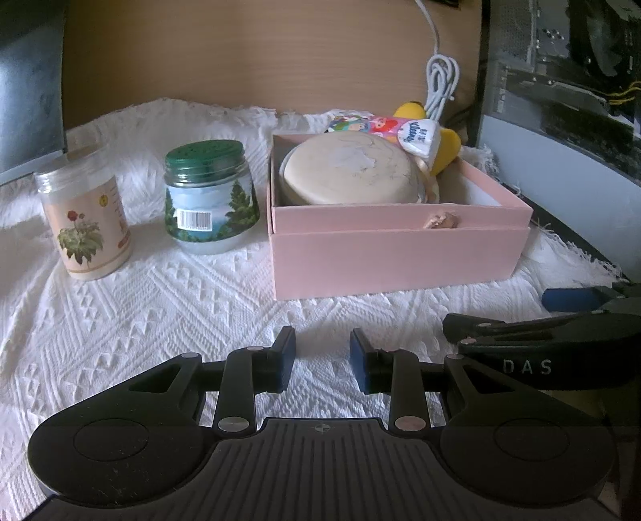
> What distance is the spot at pixel (197, 102) from the camera at?
~13.7 inches.
> Range to the spot at pixel (165, 67)?
~12.0 inches.
> Compare the depth of the spot at pixel (269, 138) and the spot at pixel (163, 359). Which is farther?
The spot at pixel (269, 138).
> Estimate the distance between the camera and the spot at pixel (555, 108).
~10.0 inches.
> Is the spot at pixel (523, 306) nearer than 20 inches to the camera or not? Return a boolean.
True
> Please compute the straight-line distance between the spot at pixel (197, 102) and the spot at pixel (555, 108).
~18.9 inches.
> What distance separates the spot at pixel (203, 297) from the camera?
~7.6 inches.
